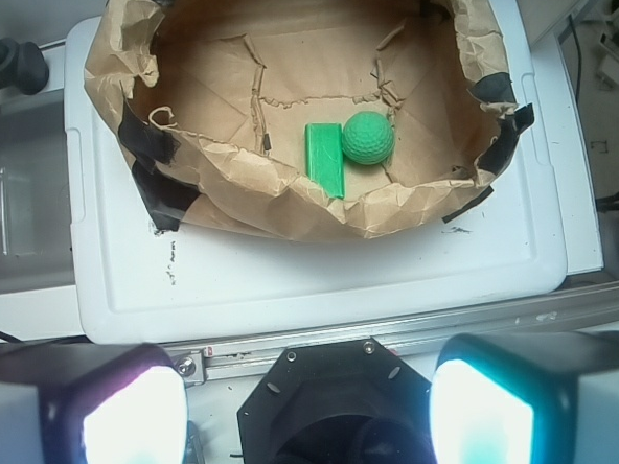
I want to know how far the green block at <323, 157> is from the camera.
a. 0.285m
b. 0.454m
a. 0.285m

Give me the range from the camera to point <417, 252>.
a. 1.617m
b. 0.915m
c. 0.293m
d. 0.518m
c. 0.293m

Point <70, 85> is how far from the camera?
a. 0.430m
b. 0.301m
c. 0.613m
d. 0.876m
b. 0.301m

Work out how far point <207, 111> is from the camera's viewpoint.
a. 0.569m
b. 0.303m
b. 0.303m

